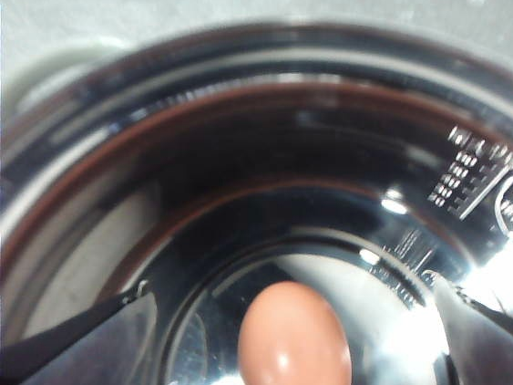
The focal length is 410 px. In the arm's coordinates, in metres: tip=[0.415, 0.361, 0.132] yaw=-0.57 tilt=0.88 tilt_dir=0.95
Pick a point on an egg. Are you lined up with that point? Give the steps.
Egg: pixel (293, 347)
Going straight down, the gripper lands at: (294, 309)
Error right in the image ~ 0.000 m
Error up in the image ~ -0.013 m
Image right, in the arm's axes = (cos(yaw), sin(yaw)) = (cos(-0.57), sin(-0.57)) = (0.842, -0.540)
Image up, in the arm's axes = (-sin(yaw), cos(yaw)) = (0.540, 0.842)
Move = error right * image right + error up * image up = 0.000 * (0.842, -0.540) + (-0.013) * (0.540, 0.842) = (-0.007, -0.011) m
Target = tip + move = (0.415, 0.361) + (-0.007, -0.011) = (0.408, 0.350) m
Distance to move = sqrt((-0.007)**2 + (-0.011)**2) = 0.013 m
Lined up (within 0.02 m)? 0.013 < 0.02, so yes
